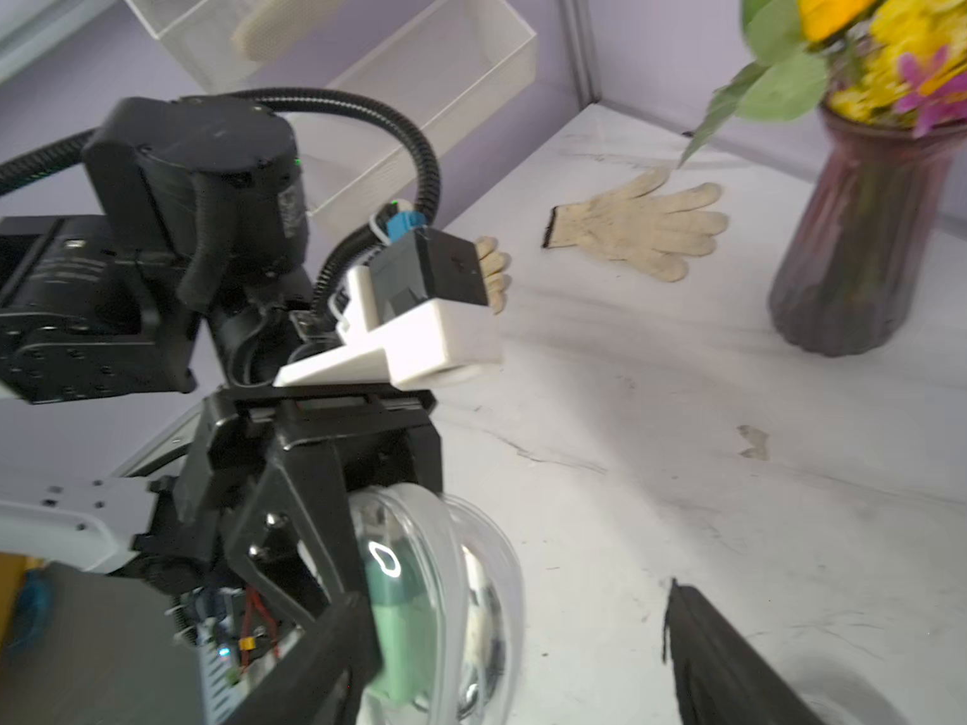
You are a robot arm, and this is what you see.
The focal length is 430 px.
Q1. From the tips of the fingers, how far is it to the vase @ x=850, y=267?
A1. Around 36.4 centimeters to the vase @ x=850, y=267.

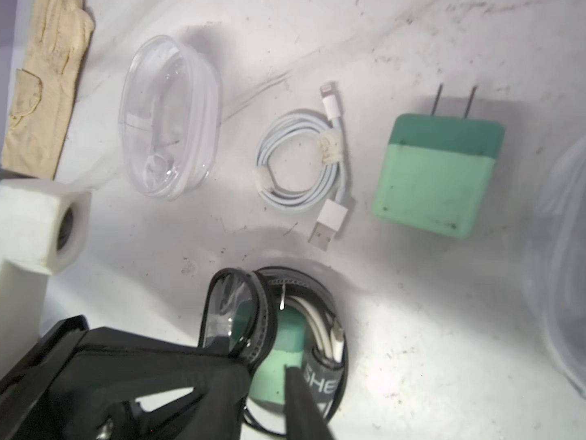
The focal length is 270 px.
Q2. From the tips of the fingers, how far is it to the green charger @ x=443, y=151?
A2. Around 11.5 centimeters to the green charger @ x=443, y=151.

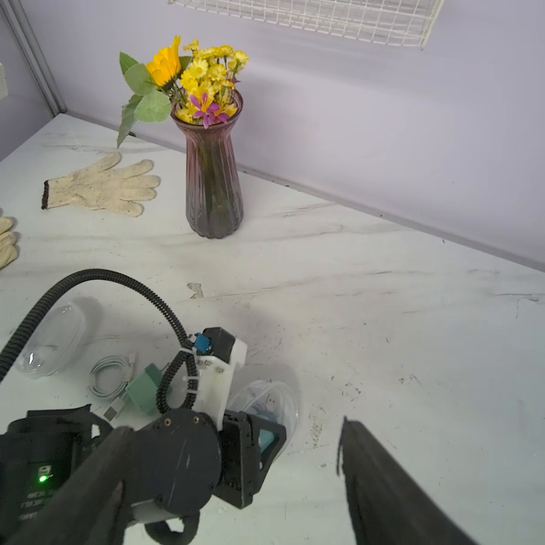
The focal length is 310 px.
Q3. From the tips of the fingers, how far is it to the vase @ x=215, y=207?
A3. Around 43.1 centimeters to the vase @ x=215, y=207.

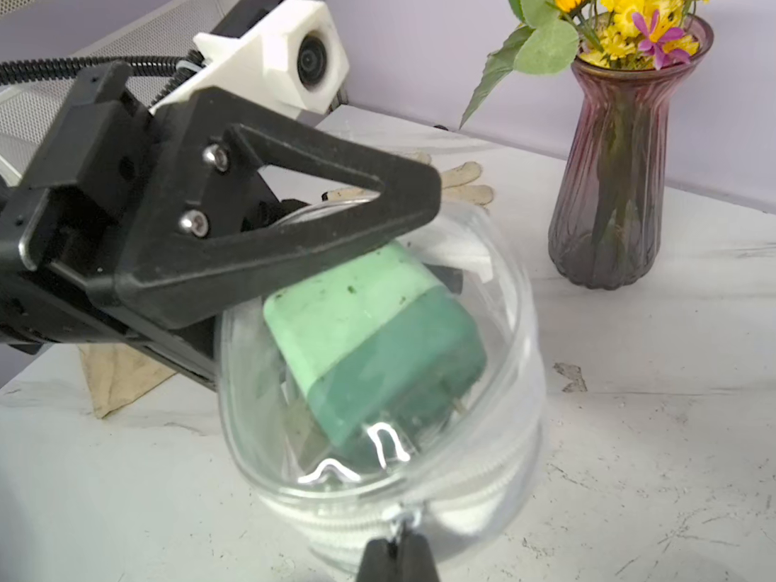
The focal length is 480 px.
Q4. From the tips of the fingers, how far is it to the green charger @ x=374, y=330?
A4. Around 4.5 centimeters to the green charger @ x=374, y=330.

